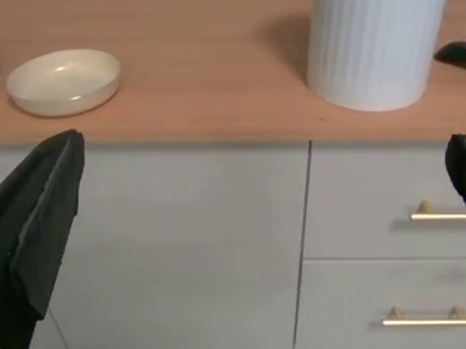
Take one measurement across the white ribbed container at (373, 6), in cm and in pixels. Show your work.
Real size ~ 12.3 cm
Opposite edges: (316, 1), (441, 12)
Size in pixels = sqrt((441 - 316)**2 + (12 - 1)**2) = 125 px
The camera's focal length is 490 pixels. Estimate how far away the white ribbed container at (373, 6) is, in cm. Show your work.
Depth = focal length * real size / size in pixels = 490 * 12.3 / 125 = 48.2 cm
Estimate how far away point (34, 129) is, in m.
0.509
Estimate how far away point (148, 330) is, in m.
0.774
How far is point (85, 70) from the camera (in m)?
0.608
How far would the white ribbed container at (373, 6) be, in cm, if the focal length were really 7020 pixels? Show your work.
Depth = focal length * real size / size in pixels = 7020 * 12.3 / 125 = 690.8 cm
